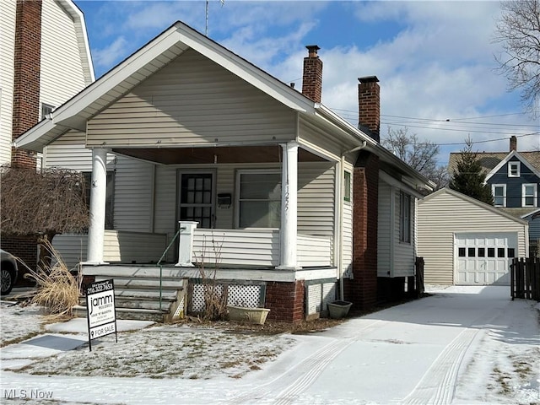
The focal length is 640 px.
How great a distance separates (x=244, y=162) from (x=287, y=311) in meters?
4.68

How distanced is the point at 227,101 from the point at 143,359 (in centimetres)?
581

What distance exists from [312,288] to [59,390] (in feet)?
22.3

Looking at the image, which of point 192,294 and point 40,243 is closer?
point 192,294

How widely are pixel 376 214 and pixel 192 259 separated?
6.18 metres

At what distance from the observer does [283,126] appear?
1228 cm

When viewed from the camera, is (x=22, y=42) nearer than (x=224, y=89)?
No

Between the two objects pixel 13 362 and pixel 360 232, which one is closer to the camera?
pixel 13 362

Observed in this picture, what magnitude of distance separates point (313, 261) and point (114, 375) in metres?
6.23

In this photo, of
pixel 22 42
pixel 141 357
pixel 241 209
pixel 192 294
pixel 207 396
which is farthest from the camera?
pixel 22 42

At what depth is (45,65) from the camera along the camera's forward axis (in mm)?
23078

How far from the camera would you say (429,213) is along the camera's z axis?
31406 millimetres

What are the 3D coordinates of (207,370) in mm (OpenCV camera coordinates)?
(-795, 2128, 8039)

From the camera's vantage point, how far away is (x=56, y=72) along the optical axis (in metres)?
23.6

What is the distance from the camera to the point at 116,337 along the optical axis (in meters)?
9.92

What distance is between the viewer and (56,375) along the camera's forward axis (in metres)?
8.05

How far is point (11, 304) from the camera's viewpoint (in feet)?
45.8

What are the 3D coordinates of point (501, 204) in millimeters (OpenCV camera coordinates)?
(16792, 153, 46094)

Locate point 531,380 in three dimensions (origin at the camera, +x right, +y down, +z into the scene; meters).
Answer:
(3.05, 2.08, 7.44)

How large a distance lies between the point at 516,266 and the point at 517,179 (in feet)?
88.6

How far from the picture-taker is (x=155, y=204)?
16062mm

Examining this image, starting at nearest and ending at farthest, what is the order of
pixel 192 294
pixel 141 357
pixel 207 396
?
pixel 207 396 < pixel 141 357 < pixel 192 294

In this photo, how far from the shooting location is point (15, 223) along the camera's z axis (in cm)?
1338
